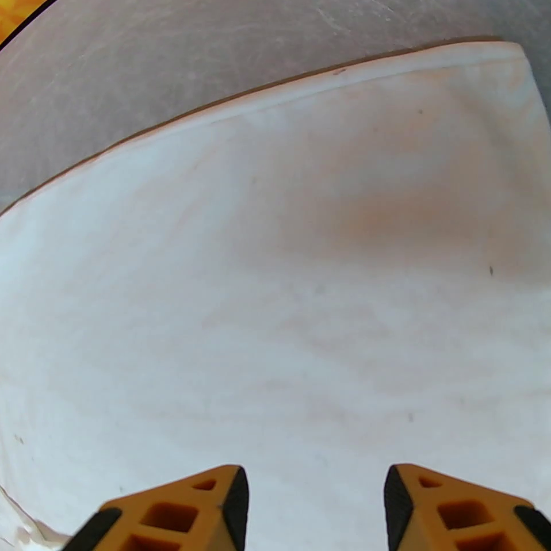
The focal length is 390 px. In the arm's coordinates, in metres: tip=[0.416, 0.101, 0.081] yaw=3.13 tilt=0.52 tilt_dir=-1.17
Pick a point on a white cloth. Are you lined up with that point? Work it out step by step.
White cloth: pixel (317, 282)
Going straight down, the gripper lands at: (348, 385)
Error right in the picture ≈ -0.015 m
Error up in the picture ≈ 0.046 m
Picture right, in the arm's axes = (cos(yaw), sin(yaw)) = (cos(3.13), sin(3.13)) = (-1.000, 0.012)
Picture up, in the arm's axes = (-sin(yaw), cos(yaw)) = (-0.012, -1.000)
Move = error right · picture right + error up · picture up = -0.015 · (-1.000, 0.012) + 0.046 · (-0.012, -1.000) = (0.014, -0.046) m
Target = tip + move = (0.416, 0.101) + (0.014, -0.046) = (0.430, 0.055) m
Distance to move = √(0.014² + (-0.046)²) = 0.048 m
Lined up (within 0.02 m)? 0.048 ≥ 0.02, so no
